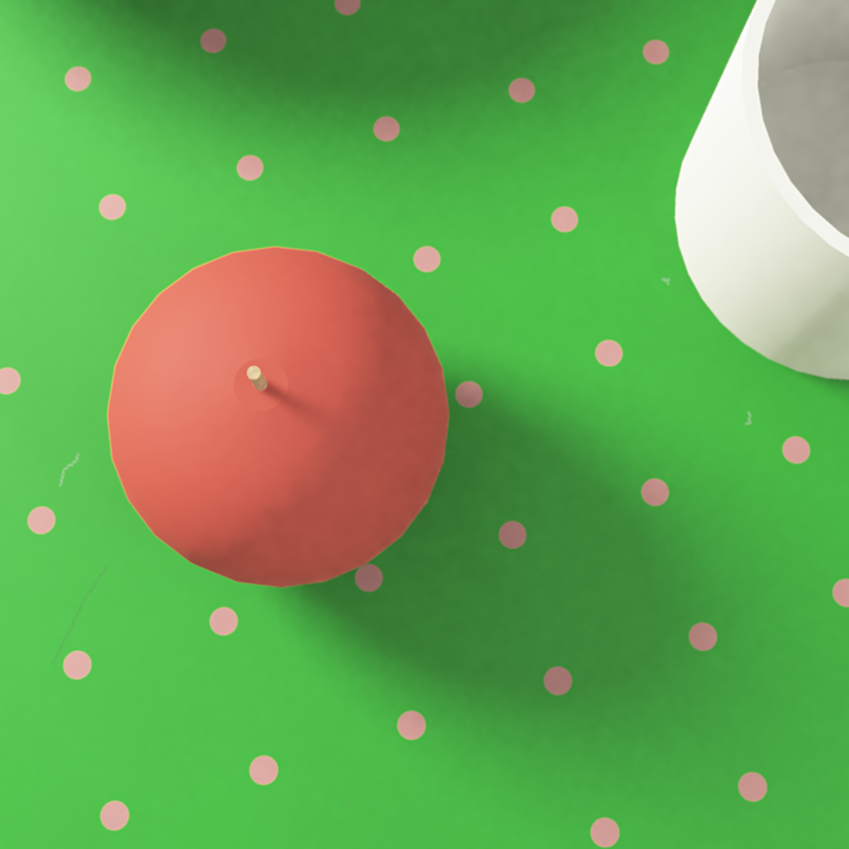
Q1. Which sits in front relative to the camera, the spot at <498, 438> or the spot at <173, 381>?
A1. The spot at <173, 381> sits closer.

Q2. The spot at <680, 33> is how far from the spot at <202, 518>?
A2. Approximately 17.5 cm.

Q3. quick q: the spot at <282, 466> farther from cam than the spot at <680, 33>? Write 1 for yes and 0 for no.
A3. 0

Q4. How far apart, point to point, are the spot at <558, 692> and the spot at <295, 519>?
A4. It comes to 8.6 cm.

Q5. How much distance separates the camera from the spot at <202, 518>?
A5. Depth: 27.0 cm.

